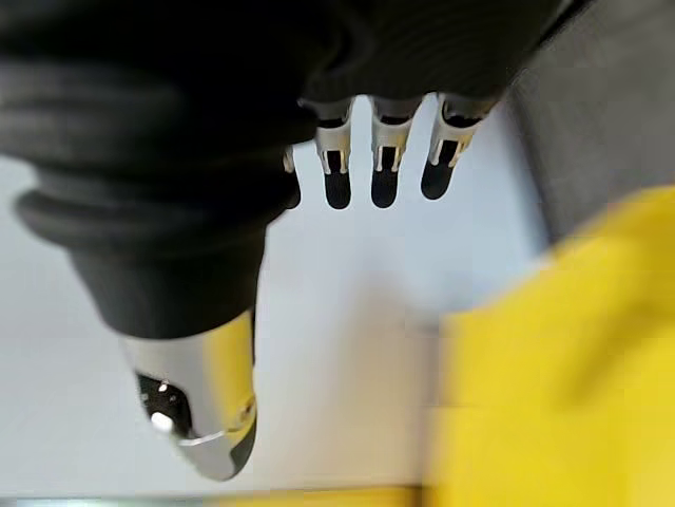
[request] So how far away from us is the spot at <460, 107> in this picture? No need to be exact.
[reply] 10 centimeters.
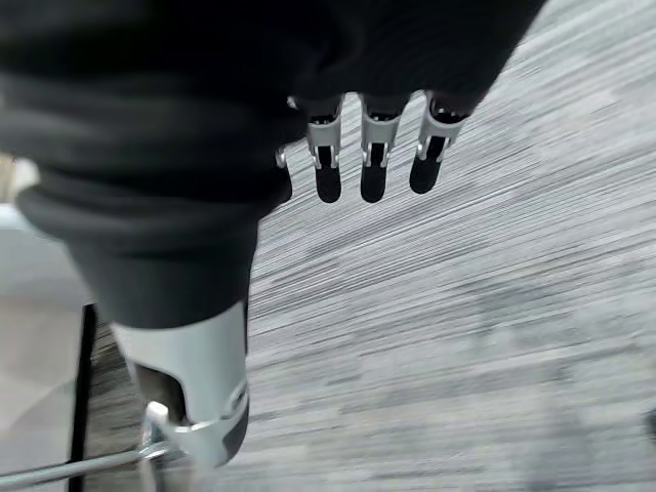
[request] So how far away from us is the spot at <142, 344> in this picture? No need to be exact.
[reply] 7 centimeters.
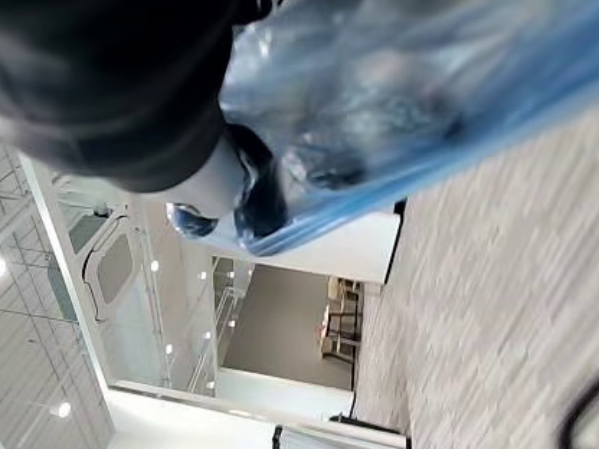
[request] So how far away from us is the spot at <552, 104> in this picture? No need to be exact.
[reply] 12 centimeters.
